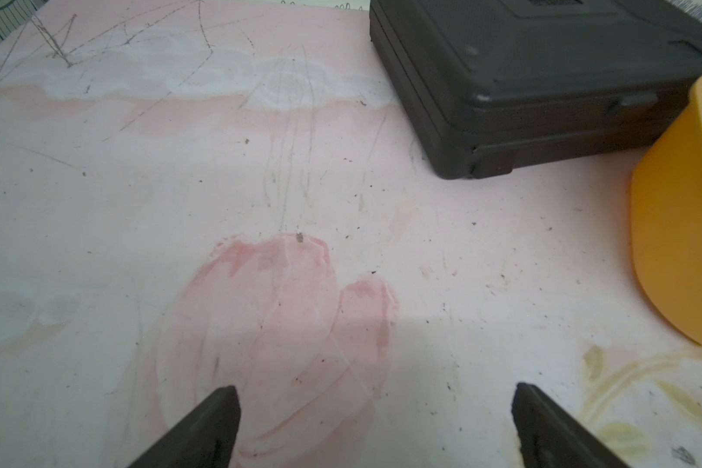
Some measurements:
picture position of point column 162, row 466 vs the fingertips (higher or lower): lower
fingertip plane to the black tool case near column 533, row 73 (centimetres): 11.8
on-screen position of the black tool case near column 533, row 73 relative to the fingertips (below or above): above
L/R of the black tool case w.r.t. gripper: right
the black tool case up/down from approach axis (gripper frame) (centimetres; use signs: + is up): +9.1
